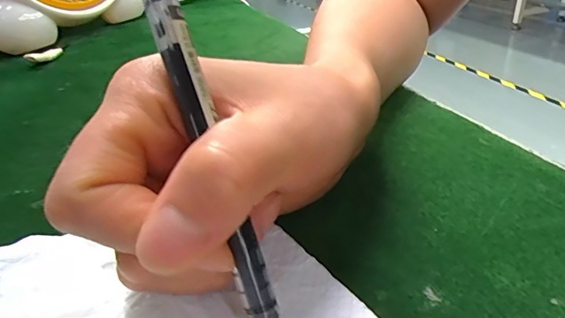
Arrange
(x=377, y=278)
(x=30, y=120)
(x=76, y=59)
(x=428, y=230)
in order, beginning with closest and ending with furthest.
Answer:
(x=377, y=278)
(x=428, y=230)
(x=30, y=120)
(x=76, y=59)

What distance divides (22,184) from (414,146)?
205mm

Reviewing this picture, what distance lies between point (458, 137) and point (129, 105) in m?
0.186

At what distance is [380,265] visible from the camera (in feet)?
0.540

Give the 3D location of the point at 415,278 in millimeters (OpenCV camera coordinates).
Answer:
(48, 43, 158)

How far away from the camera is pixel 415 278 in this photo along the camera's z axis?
158 mm

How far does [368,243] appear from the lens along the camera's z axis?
17.4 cm

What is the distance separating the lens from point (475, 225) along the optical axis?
0.181 metres

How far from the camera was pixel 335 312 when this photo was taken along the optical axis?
0.146 meters

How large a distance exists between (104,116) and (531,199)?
17.5 cm

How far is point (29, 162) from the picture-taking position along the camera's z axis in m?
0.251

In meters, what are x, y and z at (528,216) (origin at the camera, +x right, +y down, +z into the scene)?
(0.102, 0.024, 0.184)

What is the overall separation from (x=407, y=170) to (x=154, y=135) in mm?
137

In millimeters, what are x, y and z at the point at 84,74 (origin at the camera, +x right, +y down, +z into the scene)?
(-165, -71, 379)

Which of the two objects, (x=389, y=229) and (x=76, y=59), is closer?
(x=389, y=229)

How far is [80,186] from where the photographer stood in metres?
0.112

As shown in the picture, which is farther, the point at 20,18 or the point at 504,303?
the point at 20,18

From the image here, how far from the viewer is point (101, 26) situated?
0.532 m

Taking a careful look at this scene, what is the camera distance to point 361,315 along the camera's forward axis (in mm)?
144

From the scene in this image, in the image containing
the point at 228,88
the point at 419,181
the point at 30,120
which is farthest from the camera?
the point at 30,120

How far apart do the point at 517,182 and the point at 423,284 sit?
8.4cm

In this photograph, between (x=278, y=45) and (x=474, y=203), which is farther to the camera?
(x=278, y=45)
